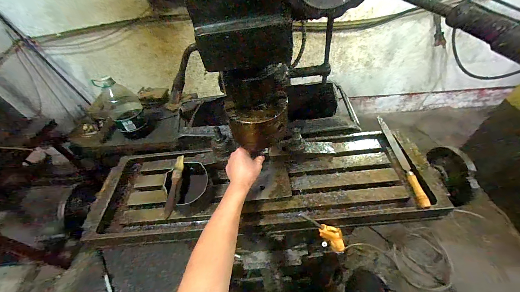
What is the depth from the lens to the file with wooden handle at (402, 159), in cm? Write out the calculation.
Edge pixels: (382, 118), (425, 209)
True size across the line of sight: about 24.7 cm
Size in the image = sqrt((425 - 382)^2 + (209 - 118)^2) = 101 px
Focal length: about 220 px
Distance = focal length * true size / size in the image = 220 * 24.7 / 101 = 53.8 cm
